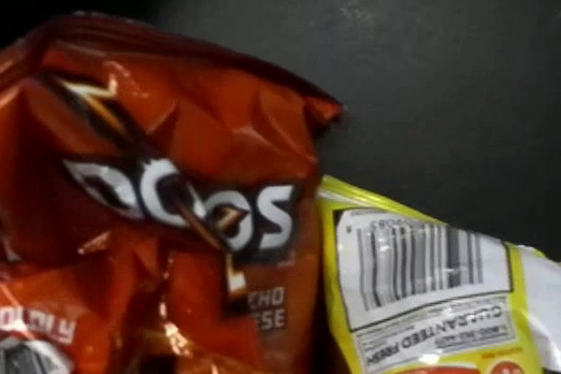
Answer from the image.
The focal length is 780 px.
Suppose the yellow chip bag at (477, 327) moved straight down the image without any sideways drift. Would it end up in the left half of the frame?

No.

If the camera turned away from the yellow chip bag at (477, 327) by mistake, from which edge of the view would the yellow chip bag at (477, 327) leave, right or left?

Right.

